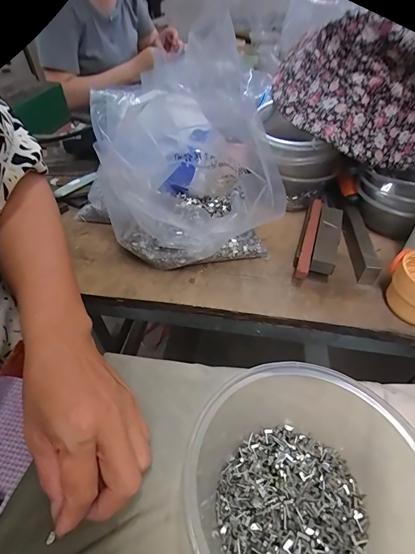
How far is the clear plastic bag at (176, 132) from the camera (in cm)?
39.5
